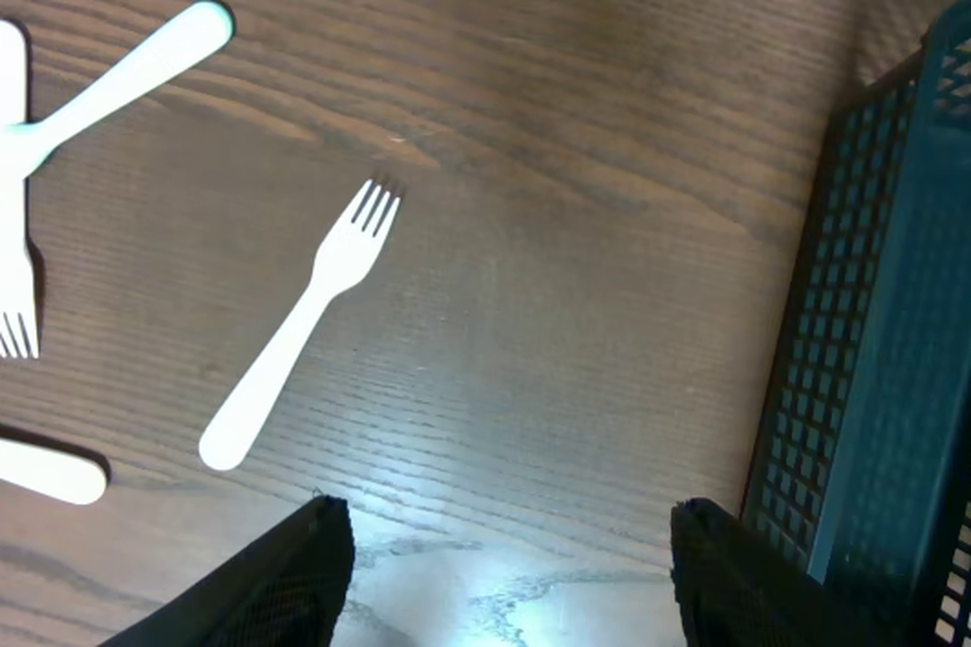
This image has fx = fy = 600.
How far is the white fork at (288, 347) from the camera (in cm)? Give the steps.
Physical size ≈ 16.5 cm
Edges: (213, 469), (388, 188)
Apparent size = √((388 - 213)² + (469 - 188)²) = 331 px
Depth = focal length · physical size / apparent size = 600 · 16.5 / 331 = 29.9 cm
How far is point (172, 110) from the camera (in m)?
0.29
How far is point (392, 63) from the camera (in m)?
0.29
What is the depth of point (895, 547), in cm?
30.9
